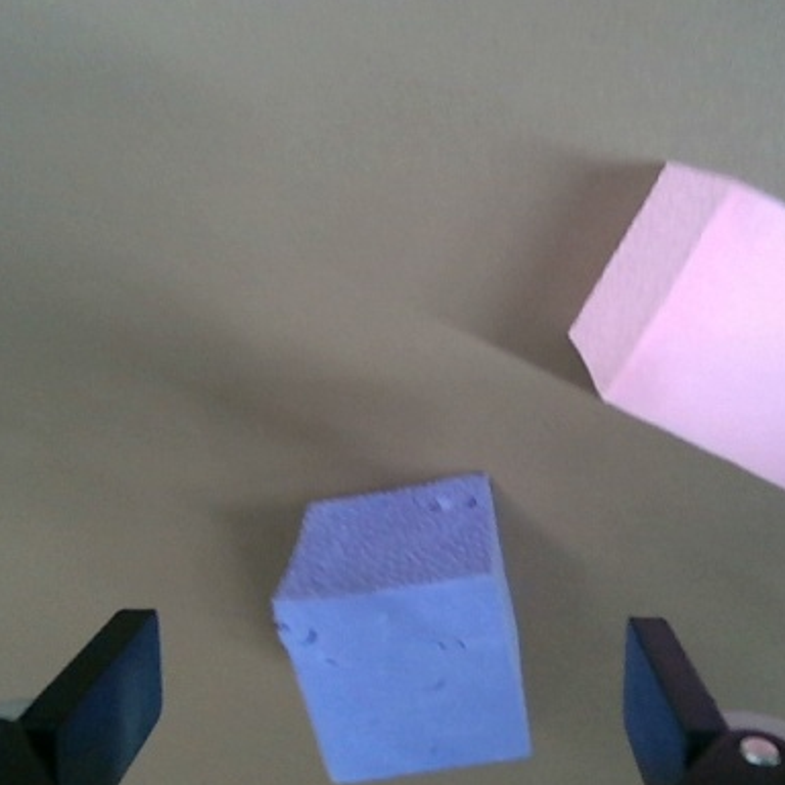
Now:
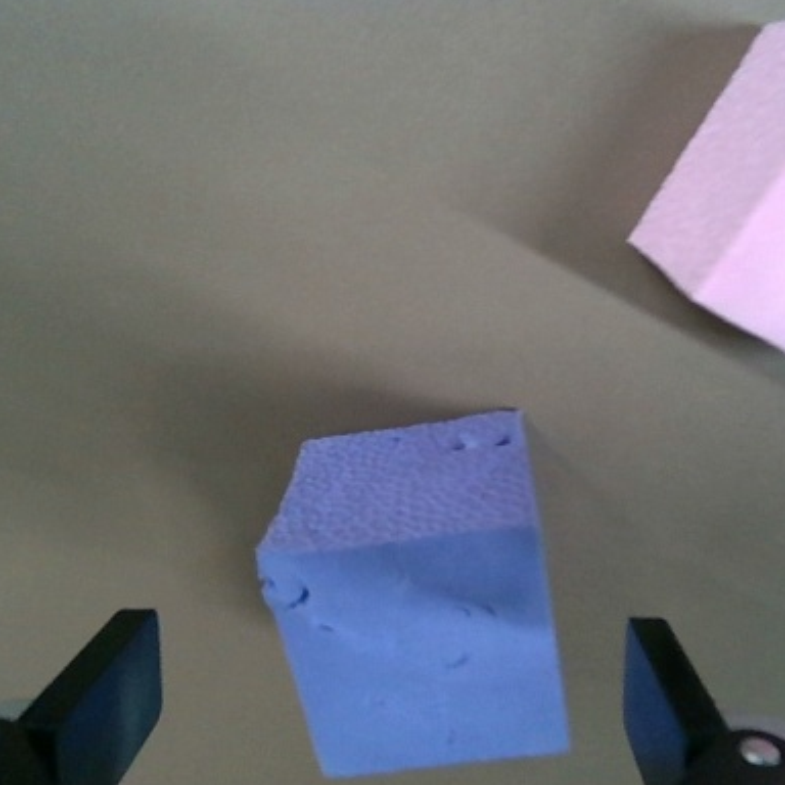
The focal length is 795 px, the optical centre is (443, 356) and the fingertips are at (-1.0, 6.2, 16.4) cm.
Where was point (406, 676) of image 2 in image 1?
[395, 699]
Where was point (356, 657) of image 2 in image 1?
[355, 684]
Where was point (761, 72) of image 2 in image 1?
[661, 207]
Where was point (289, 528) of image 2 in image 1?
[298, 581]
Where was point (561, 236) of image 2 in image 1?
[513, 332]
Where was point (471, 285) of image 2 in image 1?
[442, 373]
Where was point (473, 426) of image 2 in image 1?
[448, 489]
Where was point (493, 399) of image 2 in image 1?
[464, 464]
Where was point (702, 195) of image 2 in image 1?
[616, 307]
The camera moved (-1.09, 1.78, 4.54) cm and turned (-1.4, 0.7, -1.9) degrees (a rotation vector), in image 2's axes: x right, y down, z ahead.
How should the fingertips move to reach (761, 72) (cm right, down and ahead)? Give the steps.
In image 1: (661, 207)
Lens distortion: small
Corrected for the turn = (661, 207) rotated by (1.4, -0.7, 1.9) degrees = (657, 195)
Shift in y = 195 - 72 = 123 px
Pixels from centre = 195 - 356 = -161 px
Depth = (focal length * move down - pixels from centre * move ahead) / shift = (795 * 1.78 - (-161) * 4.54) / 123 = (1415.1 - (-730.94)) / 123 = 2146.04 / 123 = 17.4 cm
Right of the camera = (x - centre x) * depth / focal length = (761 - 443) * 17.4 / 795 = 7.0 cm
Down from the camera = (y - centre y) * depth / focal length = (72 - 356) * 17.4 / 795 = -6.2 cm
Offset = (right, down, depth) - fingertips = (7.0, -6.2, 17.4) - (-1.0, 6.2, 16.4) = (8.0, -12.4, 1.0) cm
Is that point where the fingertips would close? no
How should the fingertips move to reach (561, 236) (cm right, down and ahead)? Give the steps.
In image 1: (513, 332)
Lens distortion: small
Corrected for the turn = (513, 332) rotated by (1.4, -0.7, 1.9) degrees = (504, 315)
Shift in y = 315 - 236 = 79 px
Pixels from centre = 315 - 356 = -41 px
Depth = (focal length * move down - pixels from centre * move ahead) / shift = (795 * 1.78 - (-41) * 4.54) / 79 = (1415.1 - (-186.14)) / 79 = 1601.24 / 79 = 20.3 cm
Right of the camera = (x - centre x) * depth / focal length = (561 - 443) * 20.3 / 795 = 3.0 cm
Down from the camera = (y - centre y) * depth / focal length = (236 - 356) * 20.3 / 795 = -3.1 cm
Offset = (right, down, depth) - fingertips = (3.0, -3.1, 20.3) - (-1.0, 6.2, 16.4) = (4.0, -9.3, 3.9) cm
Is that point where the fingertips would close? no
